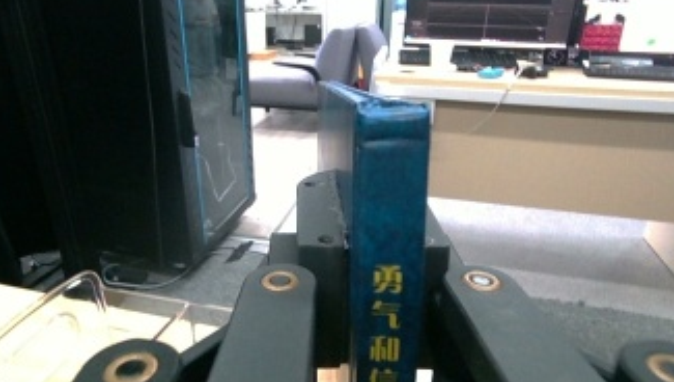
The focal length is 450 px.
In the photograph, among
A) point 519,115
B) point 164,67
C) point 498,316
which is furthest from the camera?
point 519,115

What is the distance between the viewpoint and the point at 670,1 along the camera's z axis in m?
1.520

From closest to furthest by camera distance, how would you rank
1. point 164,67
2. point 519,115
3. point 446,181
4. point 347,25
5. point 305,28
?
point 164,67 < point 519,115 < point 446,181 < point 347,25 < point 305,28

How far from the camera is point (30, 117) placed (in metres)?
1.272

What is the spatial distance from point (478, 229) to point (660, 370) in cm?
213.6

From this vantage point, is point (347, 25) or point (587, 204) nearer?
point (587, 204)

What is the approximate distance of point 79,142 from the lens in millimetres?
1379

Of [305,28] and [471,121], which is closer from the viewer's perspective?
[471,121]

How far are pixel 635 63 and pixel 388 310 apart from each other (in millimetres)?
1904

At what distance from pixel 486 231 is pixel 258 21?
3.985 meters

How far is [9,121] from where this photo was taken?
1.274m

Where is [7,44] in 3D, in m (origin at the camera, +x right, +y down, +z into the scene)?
(-0.910, -0.403, 1.185)

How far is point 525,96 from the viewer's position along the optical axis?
138.0 cm

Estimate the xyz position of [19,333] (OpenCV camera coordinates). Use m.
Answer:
(-0.212, 0.095, 0.291)

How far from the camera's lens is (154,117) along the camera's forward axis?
53.71 inches

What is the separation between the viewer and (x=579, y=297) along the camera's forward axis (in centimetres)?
164.1

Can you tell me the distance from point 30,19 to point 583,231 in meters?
2.250

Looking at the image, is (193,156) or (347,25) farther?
(347,25)

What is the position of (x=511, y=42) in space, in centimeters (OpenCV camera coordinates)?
(65.6, -56.1, 171.8)

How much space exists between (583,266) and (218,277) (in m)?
1.421

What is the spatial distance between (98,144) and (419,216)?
4.989 ft

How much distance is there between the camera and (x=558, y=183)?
148.2 centimetres

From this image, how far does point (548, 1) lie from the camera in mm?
1644
